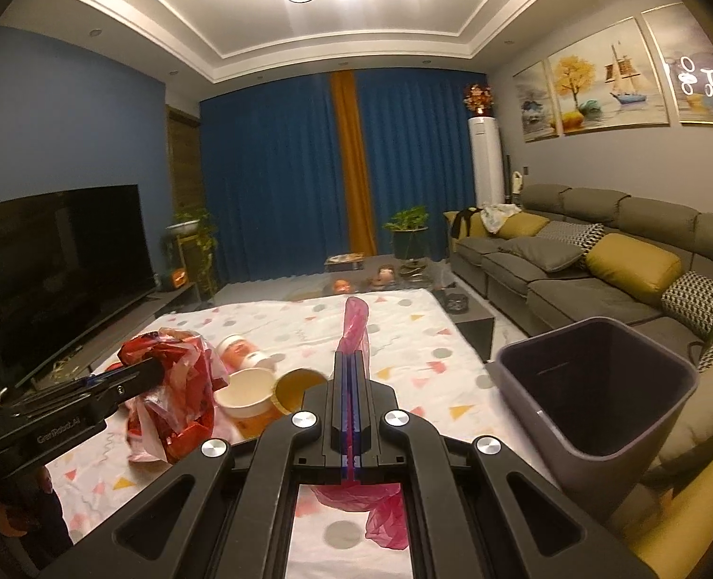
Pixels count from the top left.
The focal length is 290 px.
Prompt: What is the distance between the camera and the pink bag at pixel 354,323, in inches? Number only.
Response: 5.0

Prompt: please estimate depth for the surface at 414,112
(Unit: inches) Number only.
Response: 117.0

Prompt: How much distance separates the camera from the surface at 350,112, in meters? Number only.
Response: 2.964

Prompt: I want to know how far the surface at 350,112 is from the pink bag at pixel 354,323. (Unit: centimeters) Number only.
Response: 351.3

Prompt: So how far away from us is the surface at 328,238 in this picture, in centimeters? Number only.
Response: 338.5

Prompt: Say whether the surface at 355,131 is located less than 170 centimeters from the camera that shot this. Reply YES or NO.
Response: NO

